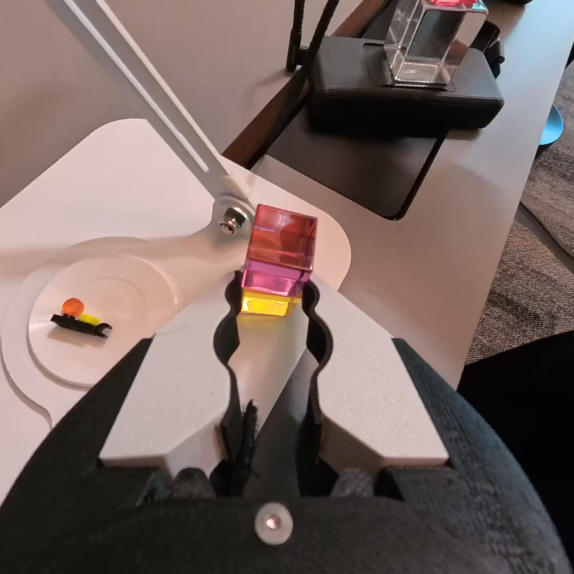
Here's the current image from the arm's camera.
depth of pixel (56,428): 65 mm
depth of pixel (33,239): 154 mm
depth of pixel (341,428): 67 mm
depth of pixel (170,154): 189 mm
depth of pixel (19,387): 123 mm
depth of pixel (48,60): 211 mm
